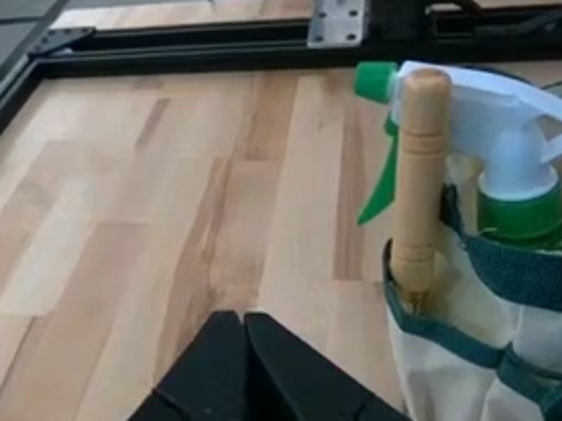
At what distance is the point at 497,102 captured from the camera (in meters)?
0.236

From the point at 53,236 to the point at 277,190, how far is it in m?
0.170

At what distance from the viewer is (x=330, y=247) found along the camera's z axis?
446 mm

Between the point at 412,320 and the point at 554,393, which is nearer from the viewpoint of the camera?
the point at 554,393

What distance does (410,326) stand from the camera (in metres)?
0.252

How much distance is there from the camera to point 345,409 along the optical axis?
0.240 ft

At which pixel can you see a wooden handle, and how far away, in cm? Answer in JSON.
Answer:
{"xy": [416, 159], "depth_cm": 23.0}

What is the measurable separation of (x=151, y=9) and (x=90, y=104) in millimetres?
199

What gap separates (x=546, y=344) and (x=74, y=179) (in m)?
0.398

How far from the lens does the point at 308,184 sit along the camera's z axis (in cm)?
49.9

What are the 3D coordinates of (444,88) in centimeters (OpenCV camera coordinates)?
(5.2, -4.0, 22.6)

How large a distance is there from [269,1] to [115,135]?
0.926 feet

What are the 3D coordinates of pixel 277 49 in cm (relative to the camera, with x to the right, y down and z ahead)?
(-0.5, -15.2, 63.6)

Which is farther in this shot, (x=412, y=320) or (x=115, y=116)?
(x=115, y=116)

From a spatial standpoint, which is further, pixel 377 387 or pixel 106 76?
pixel 106 76

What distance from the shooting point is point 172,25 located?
0.708m

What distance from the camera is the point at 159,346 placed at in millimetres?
386

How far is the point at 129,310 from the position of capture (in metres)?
0.410
